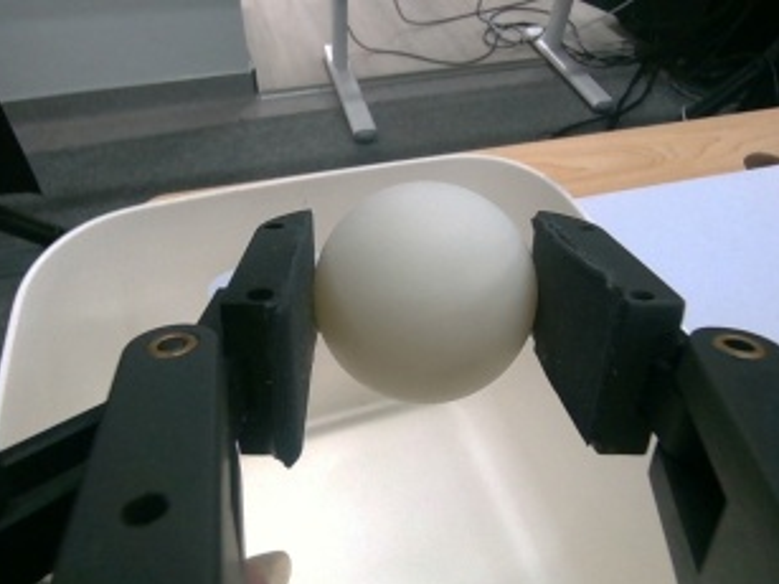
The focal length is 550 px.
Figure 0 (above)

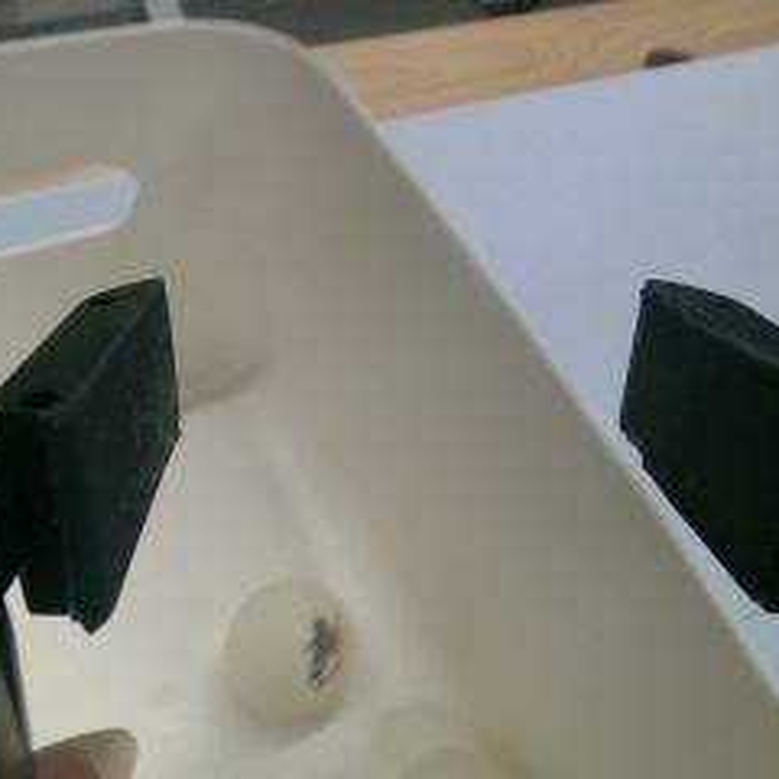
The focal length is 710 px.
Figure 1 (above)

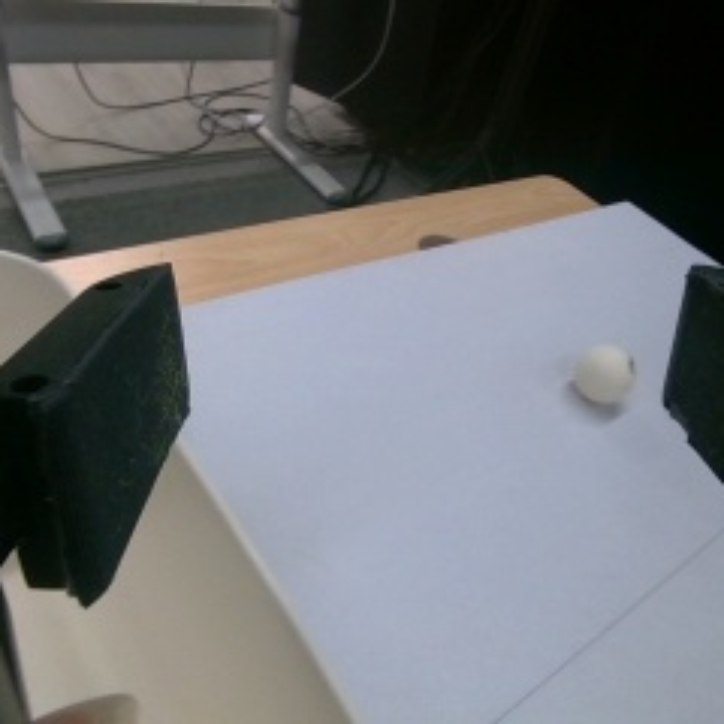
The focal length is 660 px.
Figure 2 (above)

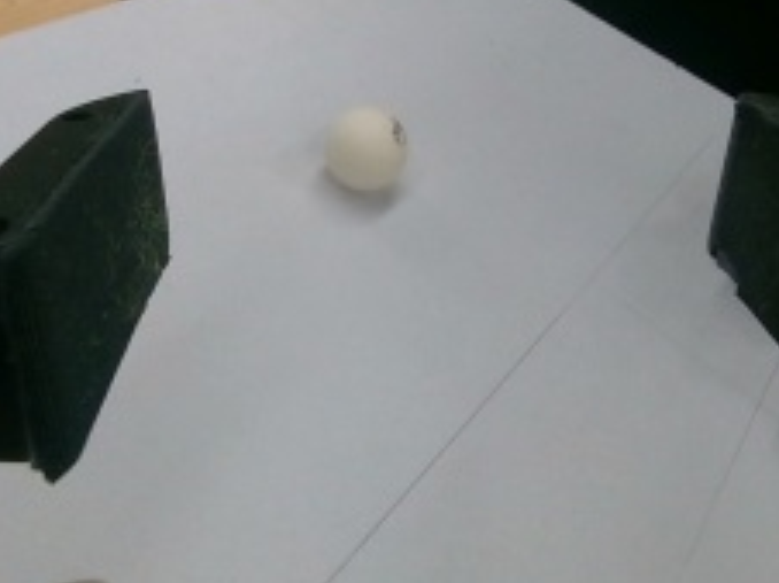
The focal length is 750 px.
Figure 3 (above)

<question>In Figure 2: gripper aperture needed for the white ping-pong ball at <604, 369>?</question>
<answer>About 3.8cm, judging by the image.</answer>
